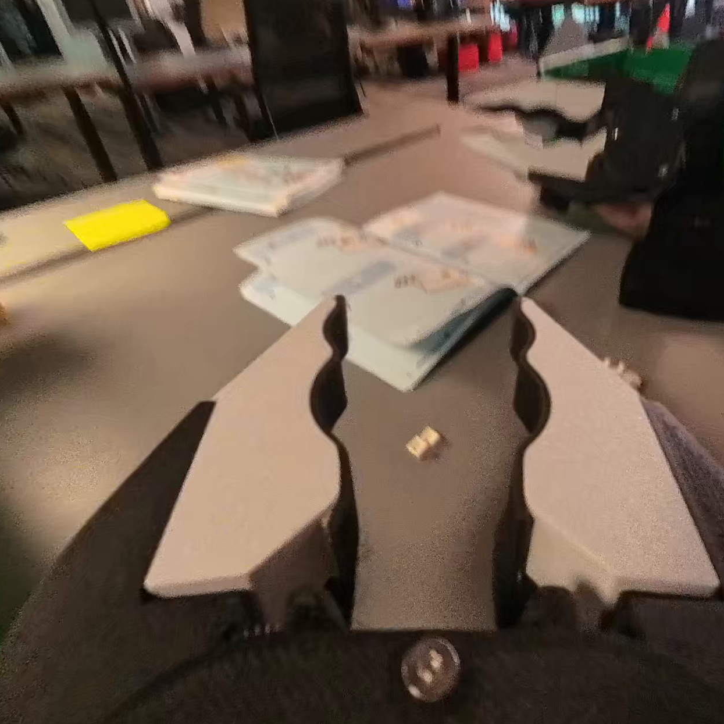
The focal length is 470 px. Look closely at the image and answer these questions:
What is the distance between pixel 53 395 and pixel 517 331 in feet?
0.962

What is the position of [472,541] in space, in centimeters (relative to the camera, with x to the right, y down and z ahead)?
(4.9, 7.6, 19.6)

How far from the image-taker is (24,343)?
363 millimetres

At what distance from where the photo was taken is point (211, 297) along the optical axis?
38.0 centimetres

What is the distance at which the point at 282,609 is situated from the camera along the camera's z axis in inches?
2.72

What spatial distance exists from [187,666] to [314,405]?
0.047 meters

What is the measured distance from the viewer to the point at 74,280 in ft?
1.415

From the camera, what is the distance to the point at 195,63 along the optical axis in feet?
7.511

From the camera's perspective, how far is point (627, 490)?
6.9cm

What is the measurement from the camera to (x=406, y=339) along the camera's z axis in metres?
0.265

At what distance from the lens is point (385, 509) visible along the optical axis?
0.215m

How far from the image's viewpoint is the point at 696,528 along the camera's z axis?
0.062 meters

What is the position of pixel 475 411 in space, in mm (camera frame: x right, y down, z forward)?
(65, 27, 250)

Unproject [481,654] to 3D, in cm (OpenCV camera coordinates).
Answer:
(1.4, 3.2, 5.1)
